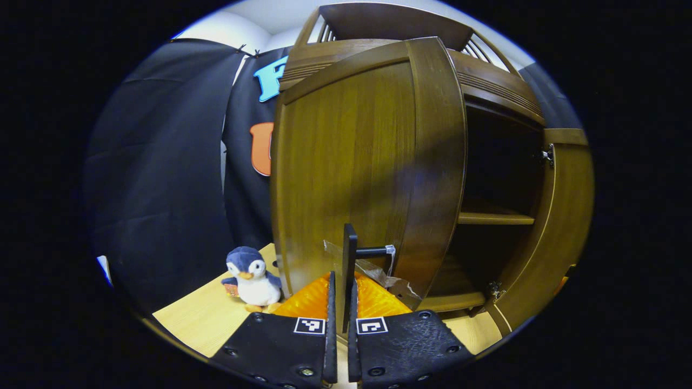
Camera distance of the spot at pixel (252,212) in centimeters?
about 81.4cm
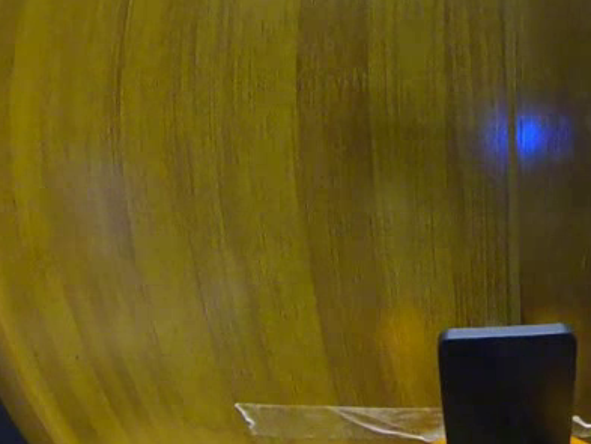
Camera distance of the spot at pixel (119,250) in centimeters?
about 14.7cm
